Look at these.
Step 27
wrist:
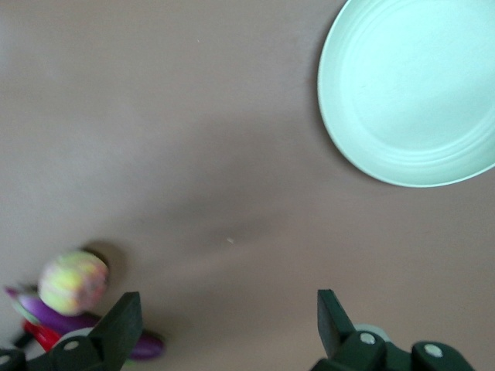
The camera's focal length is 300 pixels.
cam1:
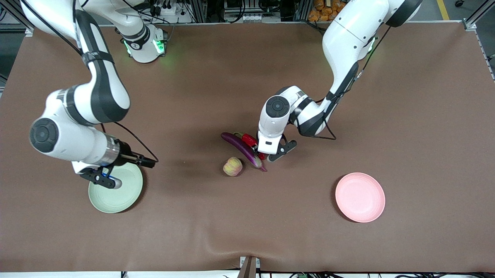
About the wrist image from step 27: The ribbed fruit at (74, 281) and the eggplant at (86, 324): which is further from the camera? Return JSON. {"result": "eggplant"}
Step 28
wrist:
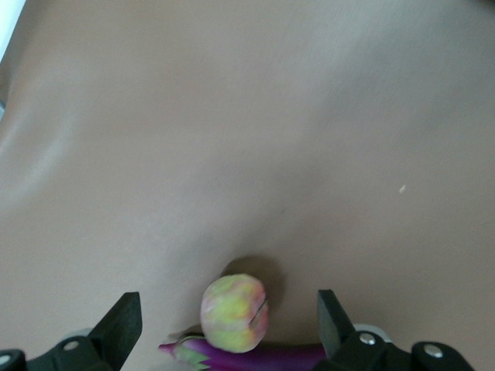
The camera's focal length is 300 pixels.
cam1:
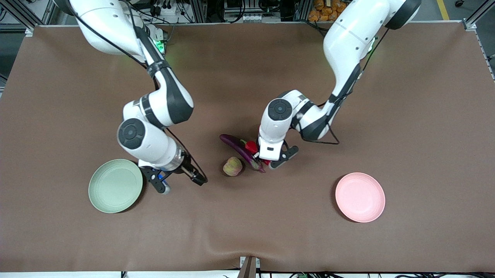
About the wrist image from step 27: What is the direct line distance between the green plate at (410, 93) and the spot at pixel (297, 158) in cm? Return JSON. {"result_cm": 13.8}
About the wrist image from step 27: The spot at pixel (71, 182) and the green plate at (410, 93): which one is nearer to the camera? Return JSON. {"result": "green plate at (410, 93)"}
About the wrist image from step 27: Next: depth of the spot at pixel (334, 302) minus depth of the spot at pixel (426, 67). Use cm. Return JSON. {"result_cm": -17.7}
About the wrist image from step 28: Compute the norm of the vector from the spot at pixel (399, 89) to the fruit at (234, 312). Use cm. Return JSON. {"result_cm": 26.4}
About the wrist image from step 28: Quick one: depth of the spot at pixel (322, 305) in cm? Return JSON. {"result_cm": 13.8}
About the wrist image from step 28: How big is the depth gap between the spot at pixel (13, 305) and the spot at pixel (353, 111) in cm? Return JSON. {"result_cm": 13.7}
